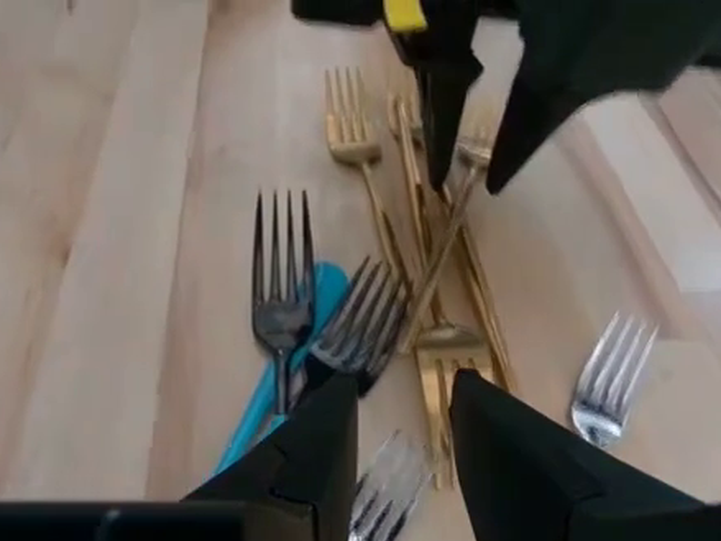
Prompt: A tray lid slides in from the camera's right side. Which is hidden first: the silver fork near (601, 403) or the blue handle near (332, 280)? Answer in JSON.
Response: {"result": "the silver fork"}

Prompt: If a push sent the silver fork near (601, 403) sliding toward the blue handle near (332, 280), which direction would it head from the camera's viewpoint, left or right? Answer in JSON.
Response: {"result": "left"}

